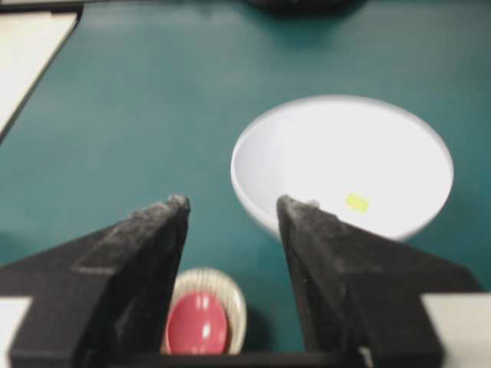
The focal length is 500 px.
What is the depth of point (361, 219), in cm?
38.2
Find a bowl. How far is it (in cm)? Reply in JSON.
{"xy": [307, 153], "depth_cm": 41.7}
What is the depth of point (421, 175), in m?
0.369
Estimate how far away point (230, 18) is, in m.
0.665
